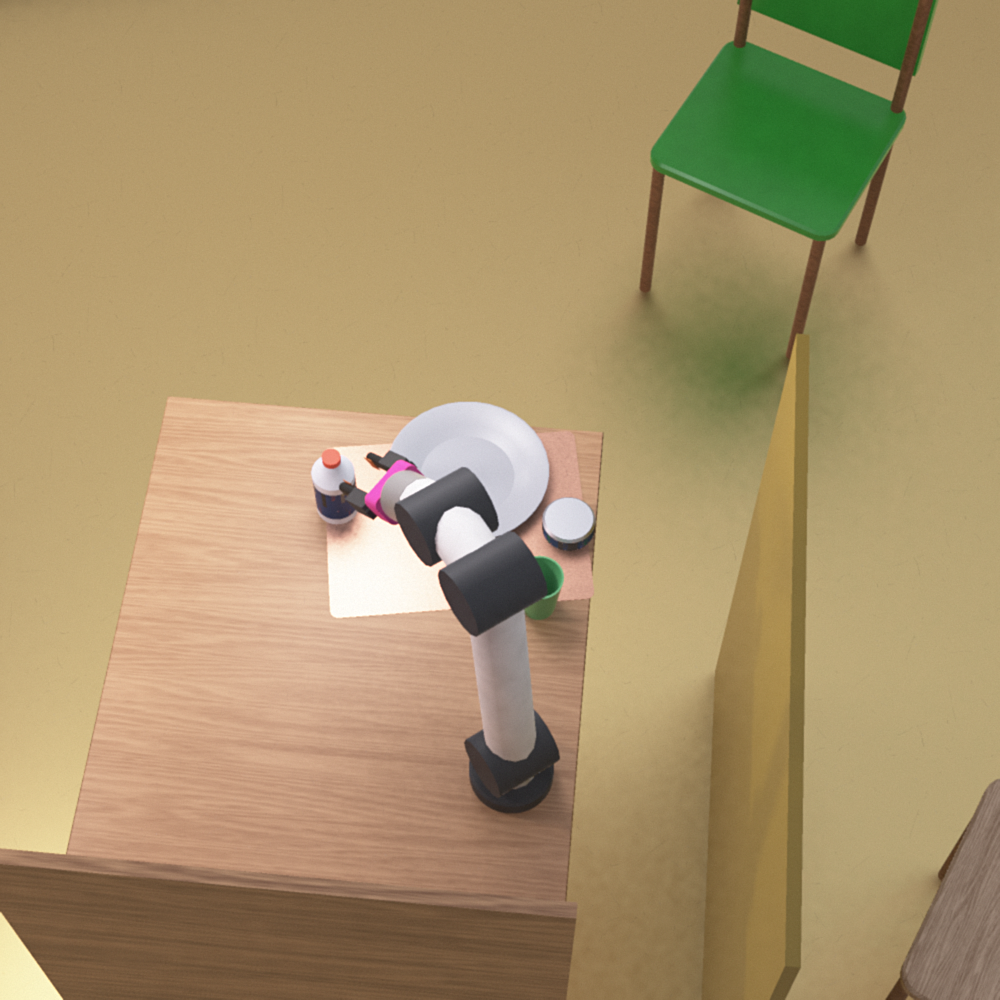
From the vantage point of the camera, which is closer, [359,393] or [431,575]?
[431,575]

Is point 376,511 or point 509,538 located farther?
point 376,511

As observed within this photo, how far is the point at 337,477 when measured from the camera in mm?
2922

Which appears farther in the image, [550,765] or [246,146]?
[246,146]

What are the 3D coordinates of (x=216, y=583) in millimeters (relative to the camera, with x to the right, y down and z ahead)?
(-450, 133, 2966)

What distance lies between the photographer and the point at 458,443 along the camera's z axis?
10.156ft

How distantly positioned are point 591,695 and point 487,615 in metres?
1.558

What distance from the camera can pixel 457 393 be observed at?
4.227m

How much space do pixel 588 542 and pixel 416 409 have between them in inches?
50.42

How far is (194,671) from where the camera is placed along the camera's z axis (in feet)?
9.475

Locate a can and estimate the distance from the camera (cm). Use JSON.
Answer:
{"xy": [568, 524], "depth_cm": 298.2}

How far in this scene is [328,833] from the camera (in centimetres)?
275.5

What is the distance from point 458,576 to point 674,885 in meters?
1.526

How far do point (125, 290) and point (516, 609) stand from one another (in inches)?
90.37

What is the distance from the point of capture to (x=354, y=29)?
15.733 ft

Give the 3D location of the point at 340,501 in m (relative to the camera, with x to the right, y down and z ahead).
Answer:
(-0.253, 0.002, 2.961)

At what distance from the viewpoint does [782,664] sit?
8.721ft

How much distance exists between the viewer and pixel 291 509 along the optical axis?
3.036 m
